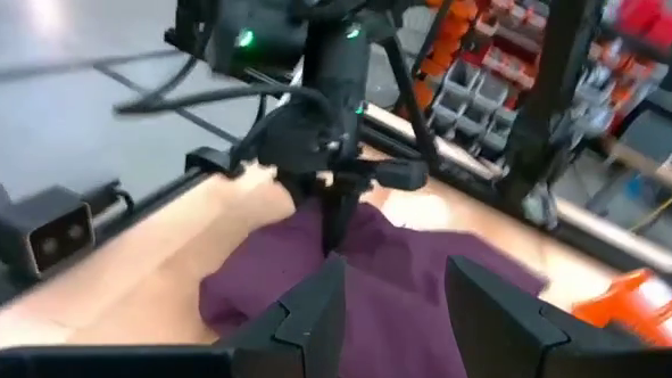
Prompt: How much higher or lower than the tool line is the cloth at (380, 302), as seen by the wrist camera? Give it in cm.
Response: 12.3 cm down

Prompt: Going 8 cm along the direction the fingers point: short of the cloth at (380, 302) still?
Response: yes

